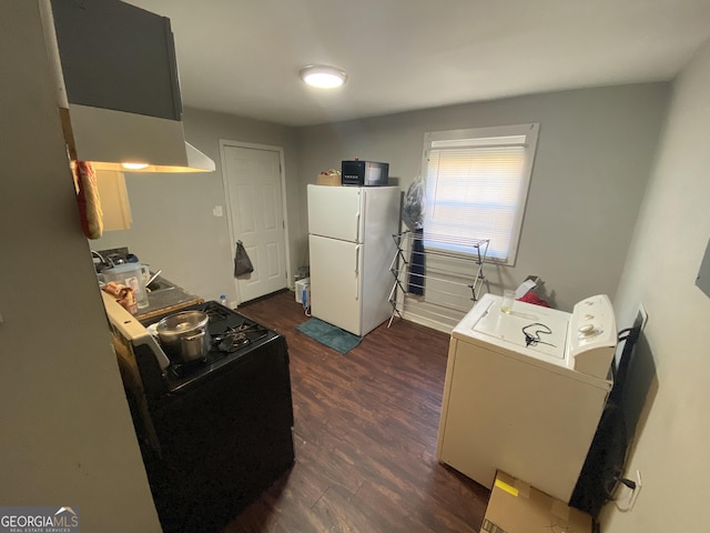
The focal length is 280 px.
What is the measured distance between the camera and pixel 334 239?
2.93m

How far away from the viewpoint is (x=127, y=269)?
5.52ft

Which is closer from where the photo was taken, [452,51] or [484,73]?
[452,51]

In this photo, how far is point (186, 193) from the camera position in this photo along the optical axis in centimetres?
295

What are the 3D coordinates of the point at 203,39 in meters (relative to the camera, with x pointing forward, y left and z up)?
(1.40, 0.76, 1.13)

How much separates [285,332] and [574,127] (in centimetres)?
318

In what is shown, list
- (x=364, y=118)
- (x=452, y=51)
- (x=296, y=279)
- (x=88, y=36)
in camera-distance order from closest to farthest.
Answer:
(x=88, y=36) → (x=452, y=51) → (x=364, y=118) → (x=296, y=279)

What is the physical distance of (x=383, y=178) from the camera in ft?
9.73

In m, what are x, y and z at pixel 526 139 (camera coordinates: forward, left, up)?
(2.32, -1.42, 1.05)

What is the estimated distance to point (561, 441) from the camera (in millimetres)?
1275

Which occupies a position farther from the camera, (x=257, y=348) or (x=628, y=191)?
(x=628, y=191)

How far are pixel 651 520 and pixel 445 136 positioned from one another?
8.97 feet

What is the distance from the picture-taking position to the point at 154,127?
77cm

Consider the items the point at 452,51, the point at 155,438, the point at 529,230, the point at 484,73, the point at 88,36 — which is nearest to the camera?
the point at 88,36

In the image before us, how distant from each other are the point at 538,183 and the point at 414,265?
4.51 feet

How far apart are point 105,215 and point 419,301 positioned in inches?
111

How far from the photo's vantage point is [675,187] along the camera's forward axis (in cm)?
135

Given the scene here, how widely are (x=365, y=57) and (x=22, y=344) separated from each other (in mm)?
1827

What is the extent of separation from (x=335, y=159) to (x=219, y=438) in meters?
3.17

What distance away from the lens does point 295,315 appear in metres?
3.51

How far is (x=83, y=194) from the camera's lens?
2.17ft

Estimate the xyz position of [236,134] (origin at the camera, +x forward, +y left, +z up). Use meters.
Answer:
(3.22, 1.35, 1.51)

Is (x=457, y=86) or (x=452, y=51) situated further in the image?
(x=457, y=86)
